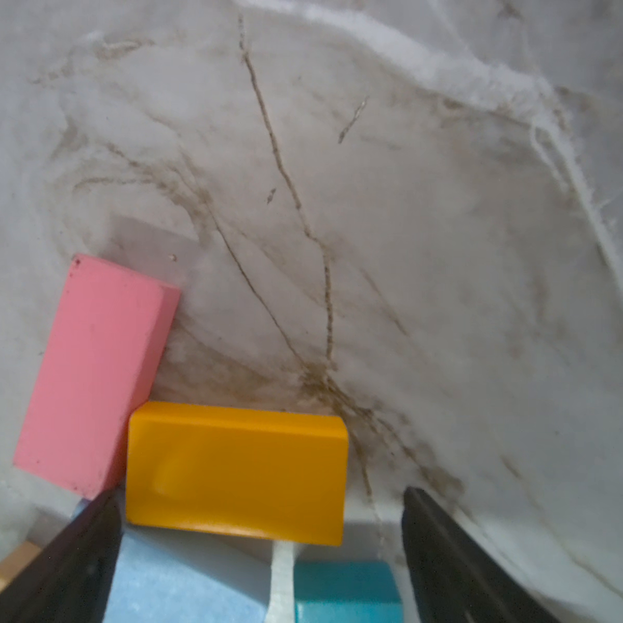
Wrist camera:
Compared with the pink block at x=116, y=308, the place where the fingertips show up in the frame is lower.
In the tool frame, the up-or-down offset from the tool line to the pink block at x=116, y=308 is 46 millimetres up.
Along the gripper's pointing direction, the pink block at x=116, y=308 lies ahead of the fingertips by 22 millimetres.
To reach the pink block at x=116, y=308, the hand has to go left.
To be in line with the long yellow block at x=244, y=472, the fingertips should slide 6 millimetres to the left.
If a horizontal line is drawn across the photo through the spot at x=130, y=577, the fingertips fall above it.
